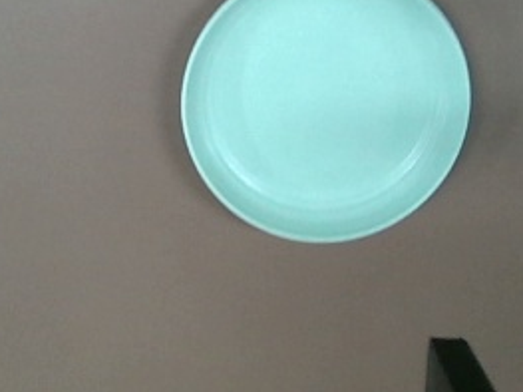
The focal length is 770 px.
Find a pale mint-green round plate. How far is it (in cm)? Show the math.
Position in the image: (327, 84)
Opposite edges: (181, 100), (470, 100)
Size in the image = 470 - 181 = 289 px
Real size ≈ 19.9 cm
Depth = focal length * real size / size in the image = 770 * 19.9 / 289 = 53.0 cm
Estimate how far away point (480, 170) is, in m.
0.571
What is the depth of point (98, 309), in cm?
59.1
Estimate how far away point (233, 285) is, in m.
0.589
